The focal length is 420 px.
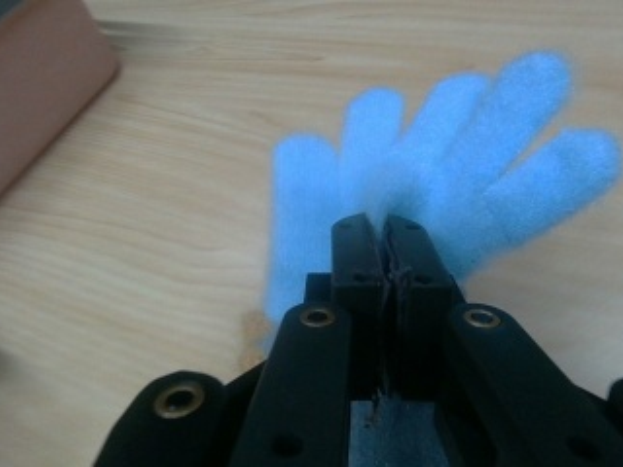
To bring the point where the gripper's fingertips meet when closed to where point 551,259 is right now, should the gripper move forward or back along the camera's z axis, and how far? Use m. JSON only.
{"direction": "forward", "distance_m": 0.058}

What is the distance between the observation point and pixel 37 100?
0.28 meters

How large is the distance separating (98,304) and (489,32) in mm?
276

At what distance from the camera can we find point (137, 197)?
9.83 inches

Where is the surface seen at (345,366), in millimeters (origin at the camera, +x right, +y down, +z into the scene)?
(5, 19, 61)

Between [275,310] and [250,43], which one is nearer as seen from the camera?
[275,310]

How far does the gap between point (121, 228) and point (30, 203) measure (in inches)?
3.06

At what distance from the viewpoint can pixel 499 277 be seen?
0.17 m

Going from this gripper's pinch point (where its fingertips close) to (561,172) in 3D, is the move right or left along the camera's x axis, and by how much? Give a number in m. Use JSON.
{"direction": "right", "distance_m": 0.090}

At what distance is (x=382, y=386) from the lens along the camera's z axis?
84 millimetres

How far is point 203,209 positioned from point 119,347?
80mm

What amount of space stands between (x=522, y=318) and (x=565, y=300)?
0.02 m

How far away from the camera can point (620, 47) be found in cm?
22.8

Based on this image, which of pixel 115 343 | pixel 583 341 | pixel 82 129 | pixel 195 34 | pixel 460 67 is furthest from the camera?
pixel 195 34

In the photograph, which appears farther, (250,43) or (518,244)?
(250,43)

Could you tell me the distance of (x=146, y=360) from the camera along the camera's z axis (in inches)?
7.46

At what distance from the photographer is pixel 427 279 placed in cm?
7.9

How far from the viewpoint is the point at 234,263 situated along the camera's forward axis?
20.7 cm

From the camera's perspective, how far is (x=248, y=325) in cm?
18.7

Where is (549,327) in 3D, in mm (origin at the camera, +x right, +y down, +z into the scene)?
(91, 36, 156)

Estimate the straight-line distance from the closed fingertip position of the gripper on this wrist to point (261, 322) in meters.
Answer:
0.09

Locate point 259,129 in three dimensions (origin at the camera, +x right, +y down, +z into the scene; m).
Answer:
(-0.031, -0.063, 0.259)

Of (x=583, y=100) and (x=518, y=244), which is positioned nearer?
(x=518, y=244)

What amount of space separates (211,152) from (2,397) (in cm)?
15.8

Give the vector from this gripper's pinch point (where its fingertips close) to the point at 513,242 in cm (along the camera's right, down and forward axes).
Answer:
(7.1, -0.3, 6.3)

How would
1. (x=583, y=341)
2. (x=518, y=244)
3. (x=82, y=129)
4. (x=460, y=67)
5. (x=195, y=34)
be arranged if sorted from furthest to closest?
(x=195, y=34) > (x=82, y=129) > (x=460, y=67) > (x=518, y=244) > (x=583, y=341)

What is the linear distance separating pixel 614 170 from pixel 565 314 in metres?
0.08
